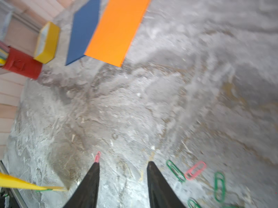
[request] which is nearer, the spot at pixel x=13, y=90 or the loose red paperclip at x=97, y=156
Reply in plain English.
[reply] The loose red paperclip at x=97, y=156 is closest.
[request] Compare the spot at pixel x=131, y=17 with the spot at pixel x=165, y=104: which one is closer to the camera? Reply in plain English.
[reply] The spot at pixel x=165, y=104 is closer to the camera.
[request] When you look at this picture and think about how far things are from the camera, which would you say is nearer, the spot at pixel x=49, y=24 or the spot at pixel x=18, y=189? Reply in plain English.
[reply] Closer: the spot at pixel x=18, y=189
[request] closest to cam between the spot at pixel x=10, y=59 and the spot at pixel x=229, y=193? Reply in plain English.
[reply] The spot at pixel x=229, y=193, by the look of it.
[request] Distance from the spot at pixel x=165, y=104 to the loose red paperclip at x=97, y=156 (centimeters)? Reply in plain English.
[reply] Around 16.2 cm, point to point.
